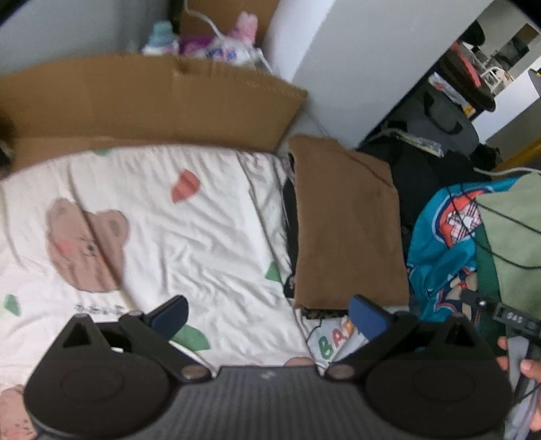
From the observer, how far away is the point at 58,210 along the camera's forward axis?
34.5 cm

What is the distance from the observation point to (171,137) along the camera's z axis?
0.467 metres

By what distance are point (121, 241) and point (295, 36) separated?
1.562ft

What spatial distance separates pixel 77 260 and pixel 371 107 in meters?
0.628

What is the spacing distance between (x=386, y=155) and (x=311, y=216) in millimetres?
319

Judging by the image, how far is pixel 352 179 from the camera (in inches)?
17.77

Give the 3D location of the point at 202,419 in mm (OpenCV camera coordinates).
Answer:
(-14, 38, 40)

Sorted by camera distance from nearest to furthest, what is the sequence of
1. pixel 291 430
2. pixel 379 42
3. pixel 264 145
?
1. pixel 291 430
2. pixel 379 42
3. pixel 264 145

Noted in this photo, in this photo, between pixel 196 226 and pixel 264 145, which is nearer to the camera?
pixel 196 226

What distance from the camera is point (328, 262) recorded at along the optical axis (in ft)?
1.271

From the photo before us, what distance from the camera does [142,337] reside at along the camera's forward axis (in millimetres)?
72

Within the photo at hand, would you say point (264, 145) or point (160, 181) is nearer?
point (160, 181)

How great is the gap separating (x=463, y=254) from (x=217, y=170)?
497 mm

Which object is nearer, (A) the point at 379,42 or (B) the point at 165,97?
(A) the point at 379,42

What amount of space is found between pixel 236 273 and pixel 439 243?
0.395 m

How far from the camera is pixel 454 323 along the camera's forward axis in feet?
0.252

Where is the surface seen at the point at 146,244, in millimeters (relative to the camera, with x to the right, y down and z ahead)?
(-211, 13, 385)

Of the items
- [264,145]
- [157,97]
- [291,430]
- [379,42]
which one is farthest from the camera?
[264,145]

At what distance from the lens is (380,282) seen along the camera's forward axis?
0.425 meters

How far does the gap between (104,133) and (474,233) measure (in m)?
0.769

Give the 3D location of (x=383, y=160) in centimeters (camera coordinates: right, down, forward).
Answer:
(27.0, -18.3, 54.4)

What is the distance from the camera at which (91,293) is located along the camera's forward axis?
32.4cm

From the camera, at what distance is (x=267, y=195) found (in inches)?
19.15
